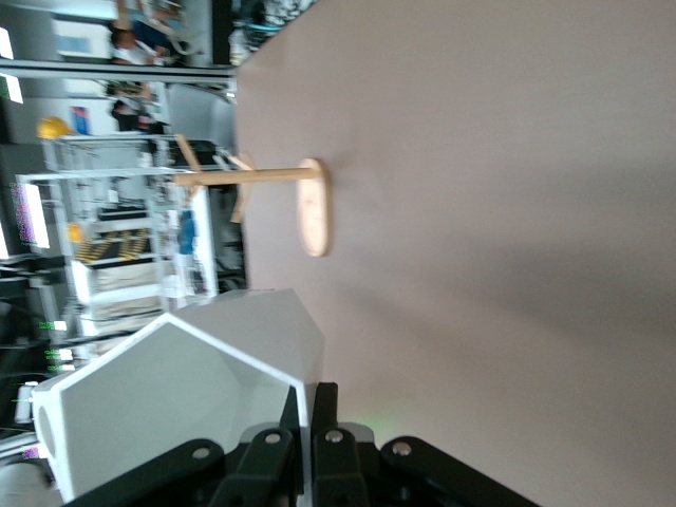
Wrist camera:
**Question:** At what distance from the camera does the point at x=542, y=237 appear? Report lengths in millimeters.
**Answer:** 414mm

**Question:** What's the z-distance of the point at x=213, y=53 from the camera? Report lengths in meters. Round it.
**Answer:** 1.21m

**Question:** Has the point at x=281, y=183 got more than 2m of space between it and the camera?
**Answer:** no

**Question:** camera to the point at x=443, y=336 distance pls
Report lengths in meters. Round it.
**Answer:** 0.57m

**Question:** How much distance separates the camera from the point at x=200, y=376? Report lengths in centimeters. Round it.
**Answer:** 18cm

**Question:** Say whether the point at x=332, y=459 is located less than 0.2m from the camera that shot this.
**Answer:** yes

